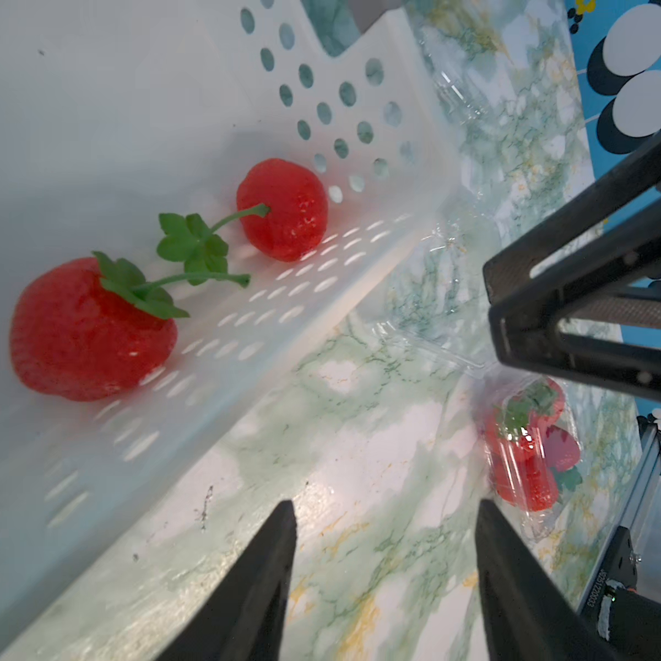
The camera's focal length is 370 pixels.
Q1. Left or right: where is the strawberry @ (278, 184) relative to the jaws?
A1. left

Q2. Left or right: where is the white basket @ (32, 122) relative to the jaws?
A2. left

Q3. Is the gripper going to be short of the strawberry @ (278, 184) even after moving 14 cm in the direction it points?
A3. no

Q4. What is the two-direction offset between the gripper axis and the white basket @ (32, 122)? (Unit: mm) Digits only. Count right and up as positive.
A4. (-113, 85)

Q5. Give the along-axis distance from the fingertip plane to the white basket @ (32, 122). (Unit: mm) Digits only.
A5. 72

